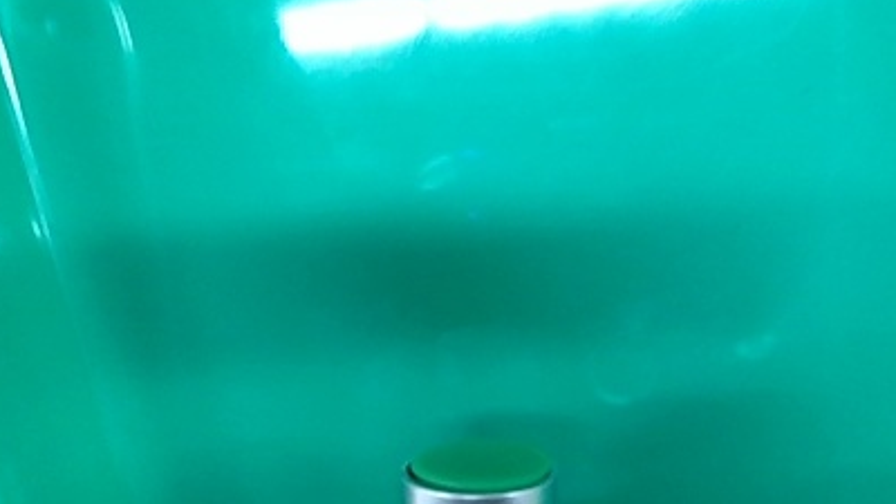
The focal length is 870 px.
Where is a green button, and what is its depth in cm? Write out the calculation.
Location: (473, 467)
Edges: (411, 468), (549, 468)
Size in the image = 549 - 411 = 138 px
Actual size ~ 2.4 cm
Depth = focal length * actual size / size in the image = 870 * 2.4 / 138 = 15.1 cm
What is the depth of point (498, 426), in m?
0.193
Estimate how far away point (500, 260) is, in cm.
18.6
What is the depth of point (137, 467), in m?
0.189
